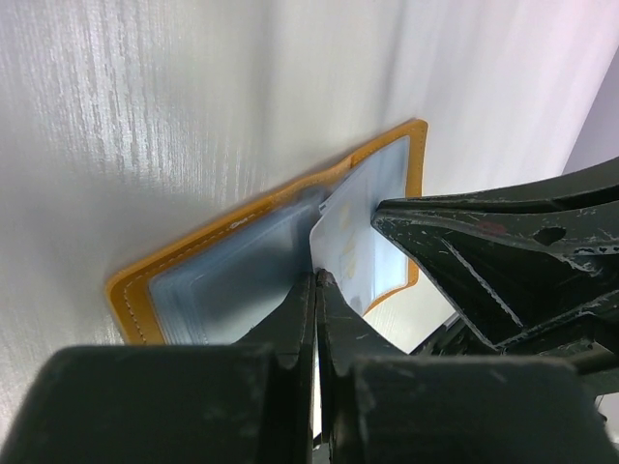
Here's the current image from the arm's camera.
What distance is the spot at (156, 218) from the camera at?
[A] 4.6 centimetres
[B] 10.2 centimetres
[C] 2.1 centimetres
[B]

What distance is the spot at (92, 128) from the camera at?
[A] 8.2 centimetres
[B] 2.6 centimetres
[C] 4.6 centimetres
[A]

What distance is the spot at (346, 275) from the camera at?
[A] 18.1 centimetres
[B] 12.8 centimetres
[A]

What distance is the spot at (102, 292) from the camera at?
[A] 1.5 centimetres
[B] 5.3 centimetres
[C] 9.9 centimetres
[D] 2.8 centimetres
[C]

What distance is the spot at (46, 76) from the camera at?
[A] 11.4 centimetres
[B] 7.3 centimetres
[B]

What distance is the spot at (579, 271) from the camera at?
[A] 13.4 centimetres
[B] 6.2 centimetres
[A]

